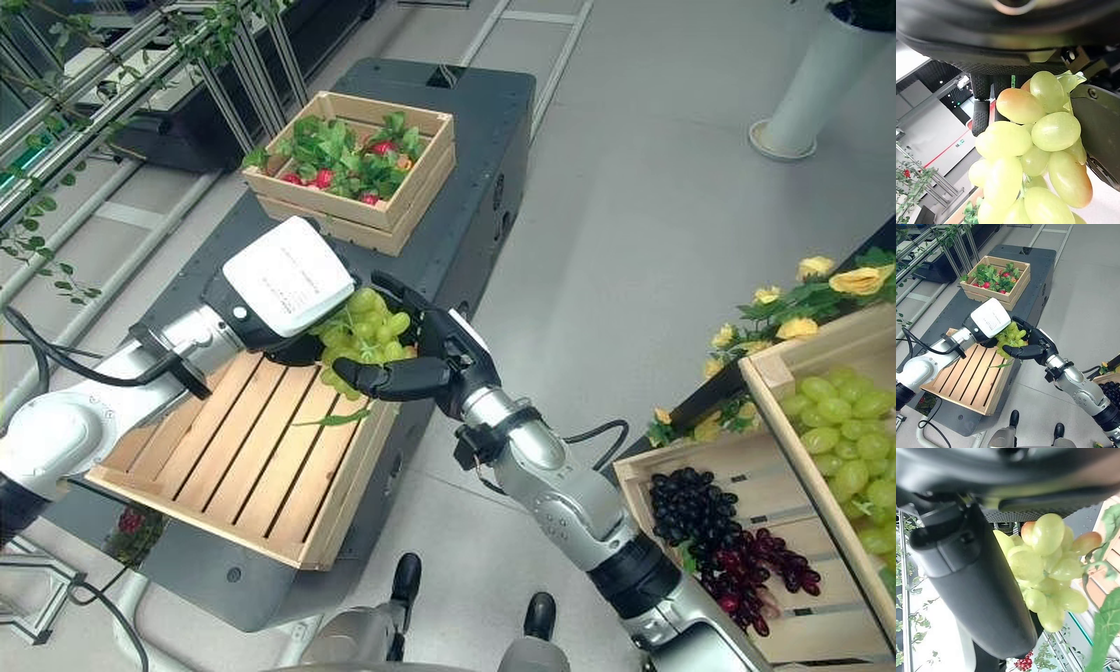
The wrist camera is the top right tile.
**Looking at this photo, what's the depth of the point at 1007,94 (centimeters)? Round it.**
8

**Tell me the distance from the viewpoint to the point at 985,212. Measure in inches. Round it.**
3

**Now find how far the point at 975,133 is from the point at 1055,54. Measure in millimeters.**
99

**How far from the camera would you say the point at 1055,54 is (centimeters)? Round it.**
7

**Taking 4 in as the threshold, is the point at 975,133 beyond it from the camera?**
yes

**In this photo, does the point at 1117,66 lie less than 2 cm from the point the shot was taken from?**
no

